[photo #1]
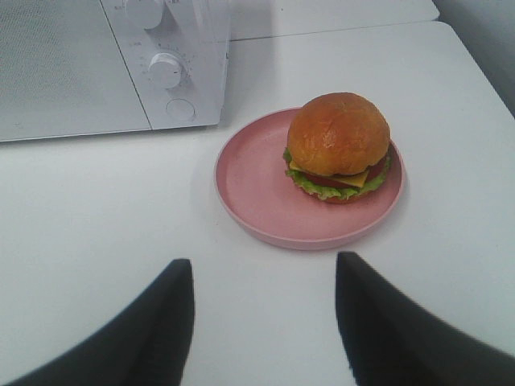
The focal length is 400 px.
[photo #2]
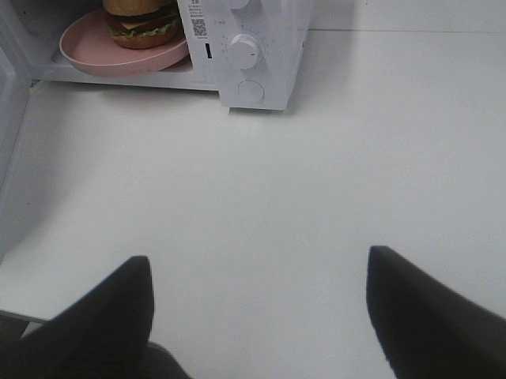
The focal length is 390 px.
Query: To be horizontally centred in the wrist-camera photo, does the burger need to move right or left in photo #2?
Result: right
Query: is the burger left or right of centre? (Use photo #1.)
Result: right
